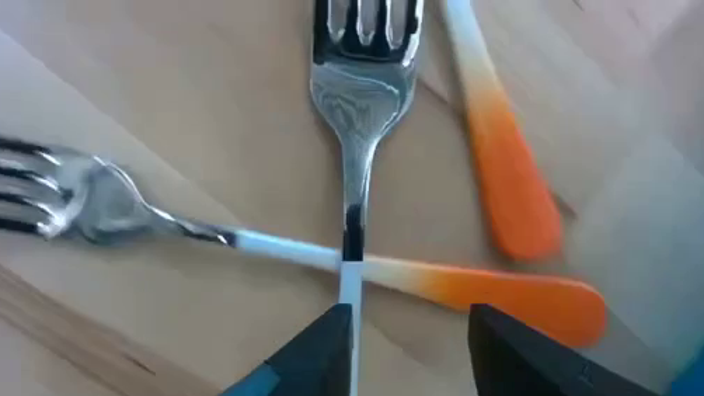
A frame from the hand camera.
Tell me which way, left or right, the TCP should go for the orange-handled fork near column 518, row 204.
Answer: right
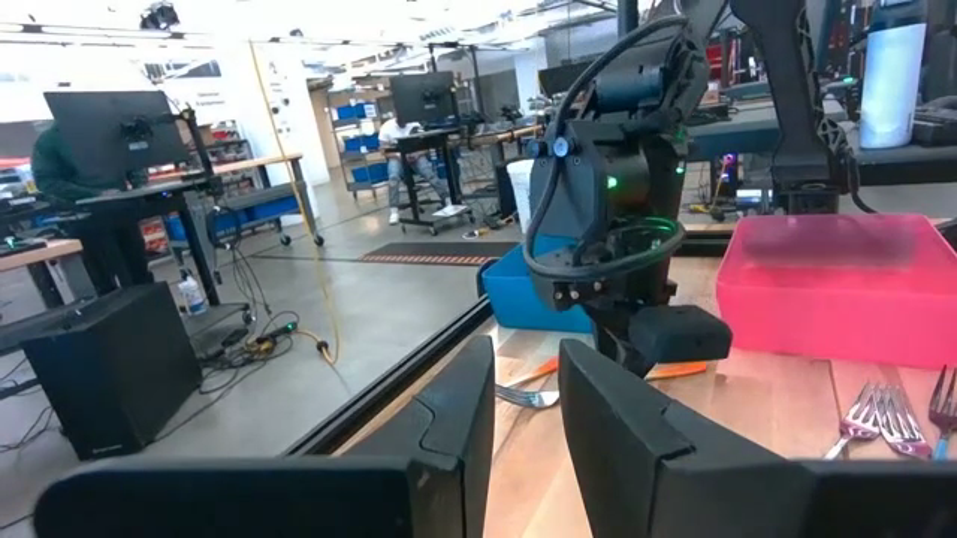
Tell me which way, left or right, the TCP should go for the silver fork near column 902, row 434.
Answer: right
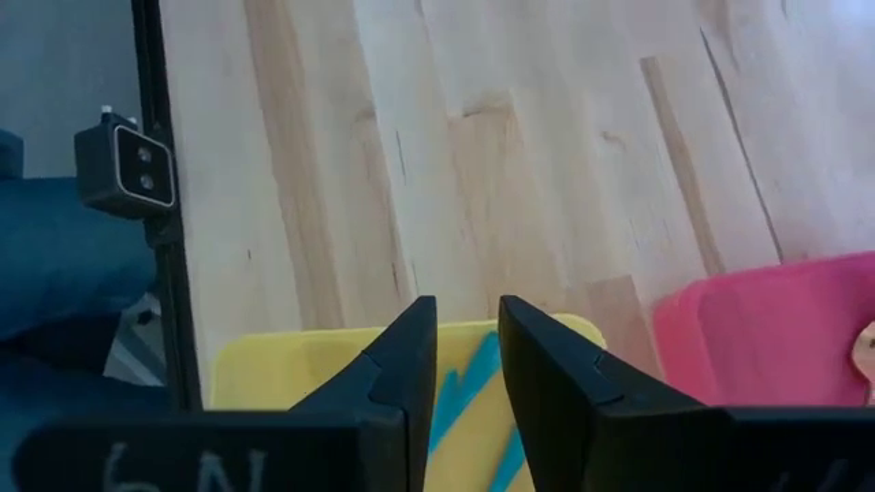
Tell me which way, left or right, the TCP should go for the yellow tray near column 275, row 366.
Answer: left
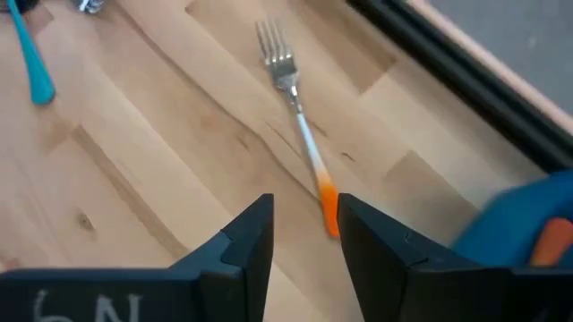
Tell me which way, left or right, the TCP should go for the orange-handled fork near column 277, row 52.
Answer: left
